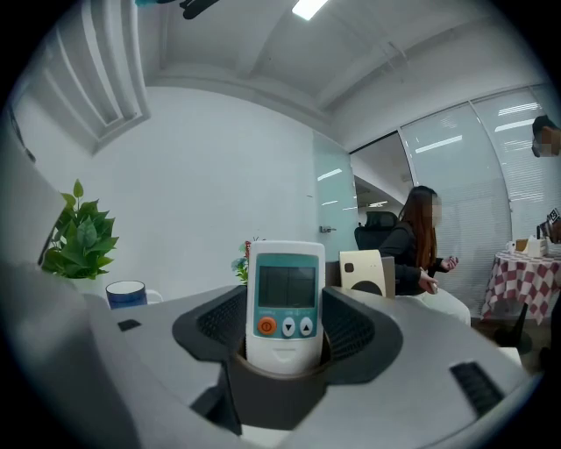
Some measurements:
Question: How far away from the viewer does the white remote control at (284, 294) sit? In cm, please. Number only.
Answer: 8.5

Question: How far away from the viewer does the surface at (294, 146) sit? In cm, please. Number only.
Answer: 146.9

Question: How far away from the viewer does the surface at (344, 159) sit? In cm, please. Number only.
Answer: 188.2

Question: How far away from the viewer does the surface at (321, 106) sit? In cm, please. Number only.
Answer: 196.2

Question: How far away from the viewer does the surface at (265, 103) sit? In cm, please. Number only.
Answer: 151.7

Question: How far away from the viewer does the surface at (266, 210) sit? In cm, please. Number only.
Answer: 123.0

